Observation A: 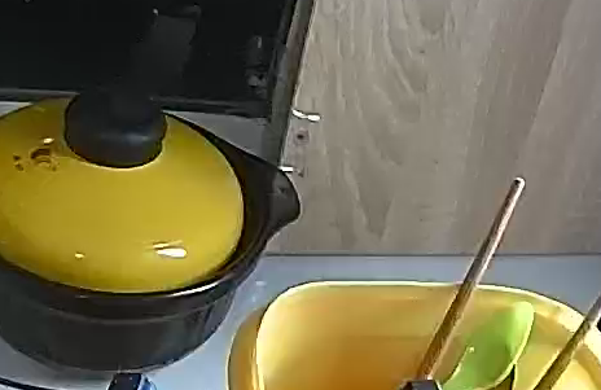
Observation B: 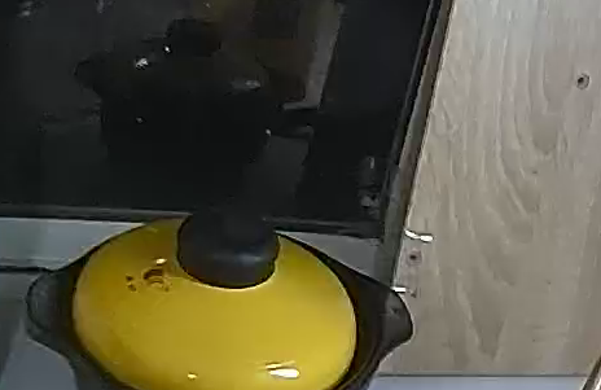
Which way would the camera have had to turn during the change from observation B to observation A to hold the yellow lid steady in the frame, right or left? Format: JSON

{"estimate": "left"}

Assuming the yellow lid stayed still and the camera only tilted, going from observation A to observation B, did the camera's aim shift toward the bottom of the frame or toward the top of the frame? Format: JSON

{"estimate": "toward the top of the frame"}

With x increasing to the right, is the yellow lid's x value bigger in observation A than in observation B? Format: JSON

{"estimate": "no"}

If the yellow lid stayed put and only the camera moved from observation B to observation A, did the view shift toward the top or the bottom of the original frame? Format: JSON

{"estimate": "the bottom"}

